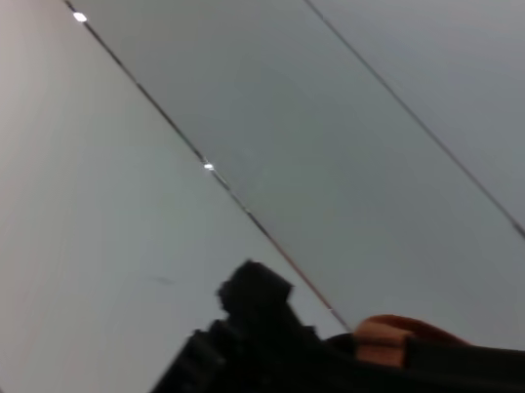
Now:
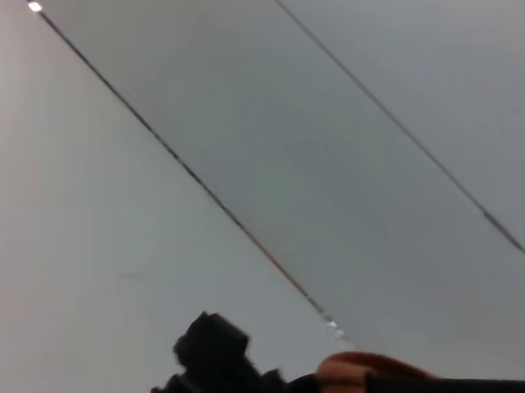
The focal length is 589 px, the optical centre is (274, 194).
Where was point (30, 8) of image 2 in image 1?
[75, 17]
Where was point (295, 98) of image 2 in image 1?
[327, 105]
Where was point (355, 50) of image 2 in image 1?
[390, 58]
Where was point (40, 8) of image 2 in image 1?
[85, 18]
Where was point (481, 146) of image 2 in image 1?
[512, 155]
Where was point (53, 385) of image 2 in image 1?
[76, 381]
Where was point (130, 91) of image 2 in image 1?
[165, 97]
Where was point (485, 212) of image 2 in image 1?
[514, 222]
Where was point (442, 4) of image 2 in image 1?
[478, 13]
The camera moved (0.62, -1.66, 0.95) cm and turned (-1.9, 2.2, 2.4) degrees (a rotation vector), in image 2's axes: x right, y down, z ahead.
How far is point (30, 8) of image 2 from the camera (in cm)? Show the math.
Same point in image 1: (75, 17)
Lens distortion: small
Without the rotation = (75, 17) rotated by (1.9, -2.2, -2.4) degrees = (39, 2)
Shift in x = 39 - 30 = 9 px, too small to triangulate
Estimated depth ~ 86.4 cm
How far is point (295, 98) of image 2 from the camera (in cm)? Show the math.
Same point in image 1: (327, 105)
Lens distortion: small
Without the rotation = (327, 105) rotated by (1.9, -2.2, -2.4) degrees = (300, 83)
Shift in y = 83 - 98 = -15 px
Pixels from centre = 83 - 194 = -111 px
Depth = (focal length * move down - pixels from centre * move ahead) / shift = (589 * (-1.66) - (-111) * 0.95) / (-15) = (-977.74 - (-105.45)) / (-15) = -872.29 / (-15) = 58.2 cm
